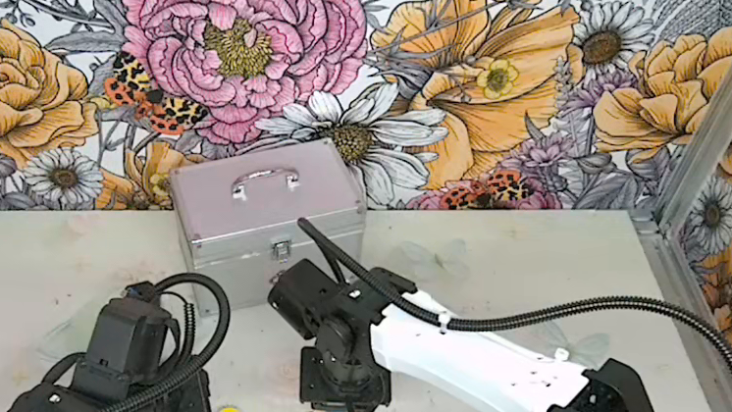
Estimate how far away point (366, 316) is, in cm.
65.3
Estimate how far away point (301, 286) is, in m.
0.748
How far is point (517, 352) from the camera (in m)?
0.589
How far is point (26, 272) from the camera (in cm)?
114.8
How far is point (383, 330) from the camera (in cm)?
64.4
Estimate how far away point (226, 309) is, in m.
0.665
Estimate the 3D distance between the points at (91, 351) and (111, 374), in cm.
2.6
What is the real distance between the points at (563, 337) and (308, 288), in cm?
51.5
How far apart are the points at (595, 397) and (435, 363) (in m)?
0.124
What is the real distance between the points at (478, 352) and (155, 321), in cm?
27.2
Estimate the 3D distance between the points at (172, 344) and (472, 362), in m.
0.260
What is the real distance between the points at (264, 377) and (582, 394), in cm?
55.2
